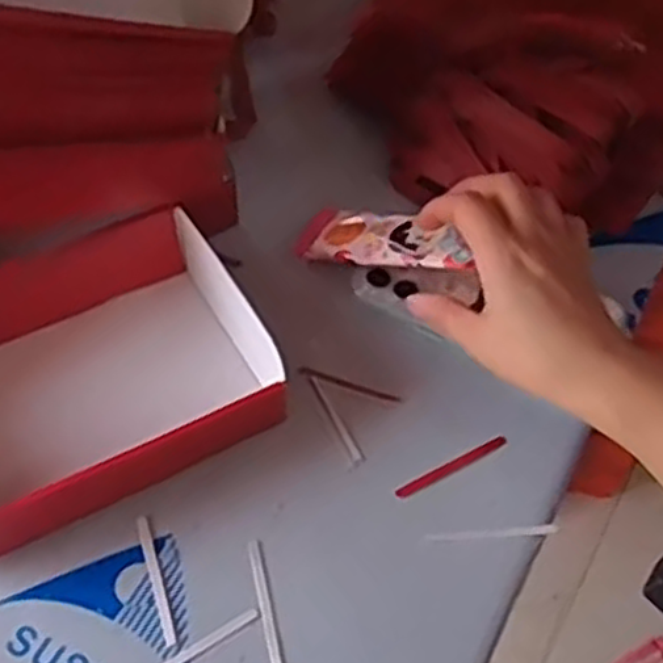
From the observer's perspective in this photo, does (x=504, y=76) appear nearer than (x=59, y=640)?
No

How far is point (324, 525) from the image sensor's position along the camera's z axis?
44.8 centimetres

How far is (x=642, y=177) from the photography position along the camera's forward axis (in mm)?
565

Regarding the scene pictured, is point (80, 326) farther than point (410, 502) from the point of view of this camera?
Yes

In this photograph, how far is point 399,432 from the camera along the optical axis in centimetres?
48.3

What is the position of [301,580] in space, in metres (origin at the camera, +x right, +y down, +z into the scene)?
(-0.014, 0.119, 0.431)

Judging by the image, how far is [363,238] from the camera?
0.53 meters

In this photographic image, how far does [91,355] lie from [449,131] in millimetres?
246

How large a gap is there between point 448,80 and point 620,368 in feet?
0.78

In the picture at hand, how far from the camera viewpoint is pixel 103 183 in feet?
1.63

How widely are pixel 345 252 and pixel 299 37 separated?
9.27 inches

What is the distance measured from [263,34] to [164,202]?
0.21 meters

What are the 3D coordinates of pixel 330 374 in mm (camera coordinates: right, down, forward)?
(-1, 24, 503)

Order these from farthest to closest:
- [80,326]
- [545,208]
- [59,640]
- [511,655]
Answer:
[511,655] → [80,326] → [545,208] → [59,640]

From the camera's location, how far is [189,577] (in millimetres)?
433

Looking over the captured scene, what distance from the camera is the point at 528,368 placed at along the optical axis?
42.3 centimetres

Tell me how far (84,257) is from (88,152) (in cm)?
5.9

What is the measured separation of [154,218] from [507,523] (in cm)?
25.5

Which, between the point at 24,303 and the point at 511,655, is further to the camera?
the point at 511,655

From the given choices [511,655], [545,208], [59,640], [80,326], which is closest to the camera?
[59,640]

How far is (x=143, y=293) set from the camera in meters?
0.54

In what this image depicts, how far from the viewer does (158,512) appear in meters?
0.45

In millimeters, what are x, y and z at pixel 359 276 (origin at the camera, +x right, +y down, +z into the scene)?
(16, -32, 533)
